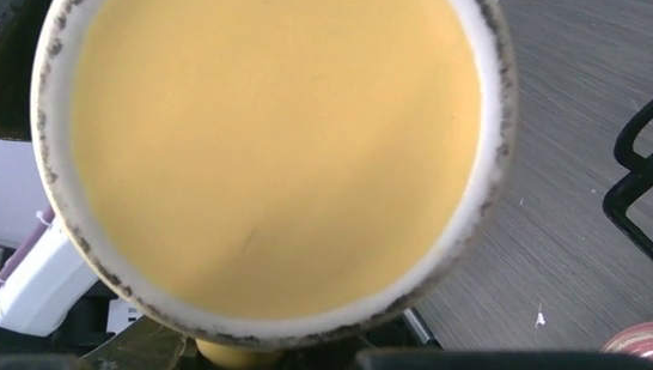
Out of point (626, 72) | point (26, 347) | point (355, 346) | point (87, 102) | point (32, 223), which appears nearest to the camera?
point (87, 102)

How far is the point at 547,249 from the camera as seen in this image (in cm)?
52.6

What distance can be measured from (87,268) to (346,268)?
0.375m

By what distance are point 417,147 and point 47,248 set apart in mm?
377

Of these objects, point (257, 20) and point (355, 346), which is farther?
point (355, 346)

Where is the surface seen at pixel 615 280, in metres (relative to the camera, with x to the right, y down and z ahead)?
(0.242, 0.082, 0.471)

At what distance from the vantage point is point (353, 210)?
0.205ft

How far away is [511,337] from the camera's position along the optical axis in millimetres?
522

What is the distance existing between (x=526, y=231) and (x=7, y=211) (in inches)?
26.19

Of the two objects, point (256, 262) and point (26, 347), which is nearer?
point (256, 262)

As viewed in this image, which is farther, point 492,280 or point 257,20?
point 492,280

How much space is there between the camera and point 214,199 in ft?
0.195

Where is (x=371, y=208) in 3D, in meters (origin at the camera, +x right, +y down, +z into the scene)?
(0.005, 0.003, 0.063)

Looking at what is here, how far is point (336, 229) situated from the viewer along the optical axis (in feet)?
0.205

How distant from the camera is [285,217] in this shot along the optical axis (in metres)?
0.061

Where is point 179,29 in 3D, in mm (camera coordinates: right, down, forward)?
(-16, -17, 55)

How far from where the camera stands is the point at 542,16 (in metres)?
0.624

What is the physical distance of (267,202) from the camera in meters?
0.060

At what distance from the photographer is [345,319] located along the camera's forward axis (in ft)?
0.222

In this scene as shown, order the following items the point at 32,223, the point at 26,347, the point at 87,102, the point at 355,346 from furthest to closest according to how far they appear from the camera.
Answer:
the point at 32,223 > the point at 26,347 > the point at 355,346 > the point at 87,102

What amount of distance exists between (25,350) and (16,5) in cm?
38.5

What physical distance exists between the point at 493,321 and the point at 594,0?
34.6cm
